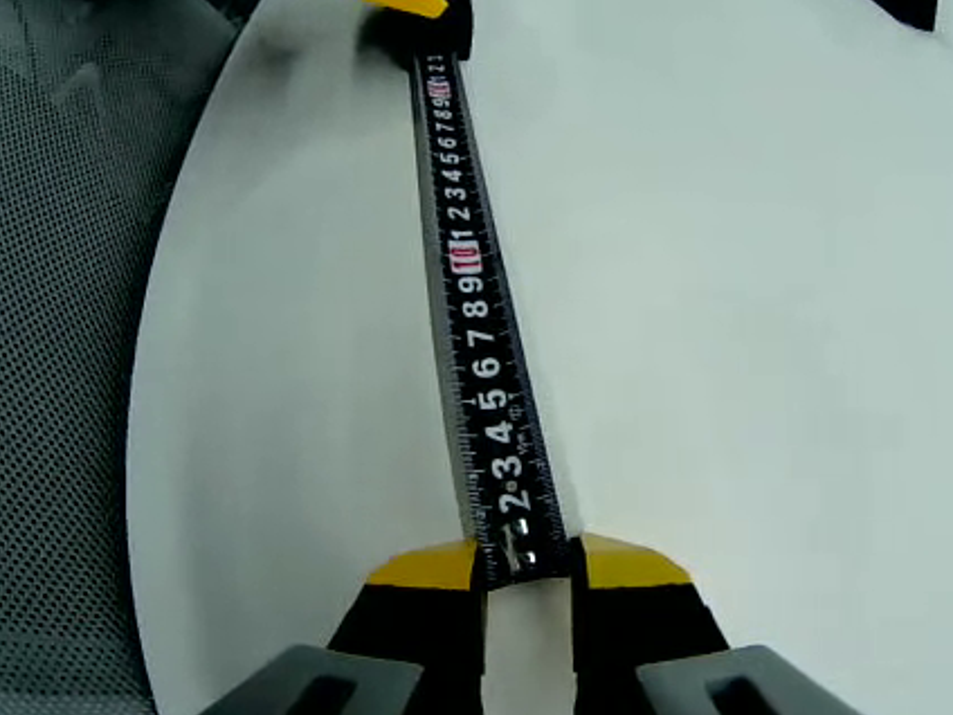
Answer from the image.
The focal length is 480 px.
(1) I'm wondering whether the tape measure at (493, 428) is less wide than 1.1 cm. Answer yes or no.
Solution: No.
(2) What's the distance to the tape measure at (493, 428) from the camera position? Round it.
Solution: 13 cm.
